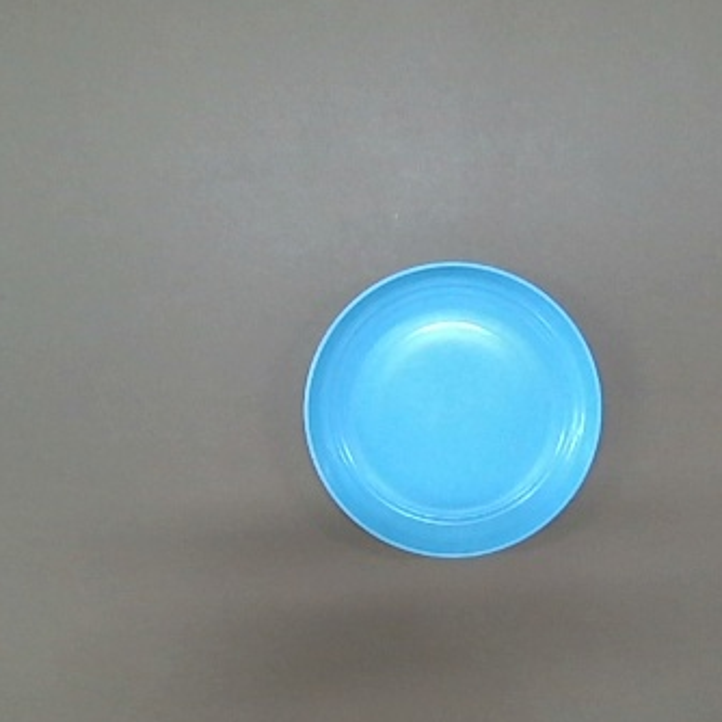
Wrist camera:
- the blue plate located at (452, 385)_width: 19.6 cm.
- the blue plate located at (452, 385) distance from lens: 57.4 cm.
